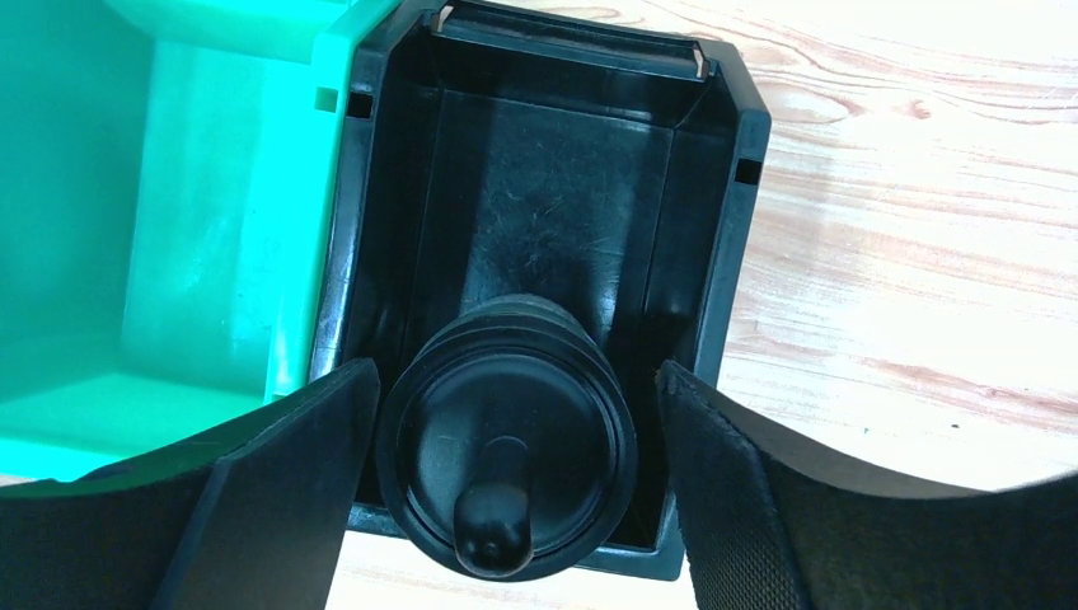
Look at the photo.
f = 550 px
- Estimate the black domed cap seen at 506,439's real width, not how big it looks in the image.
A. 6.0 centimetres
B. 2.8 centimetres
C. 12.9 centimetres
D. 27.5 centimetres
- A
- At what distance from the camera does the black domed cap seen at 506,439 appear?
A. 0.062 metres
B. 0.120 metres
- B
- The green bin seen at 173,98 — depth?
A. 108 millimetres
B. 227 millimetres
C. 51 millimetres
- B
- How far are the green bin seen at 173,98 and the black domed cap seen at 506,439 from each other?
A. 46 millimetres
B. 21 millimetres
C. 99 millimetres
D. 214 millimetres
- D
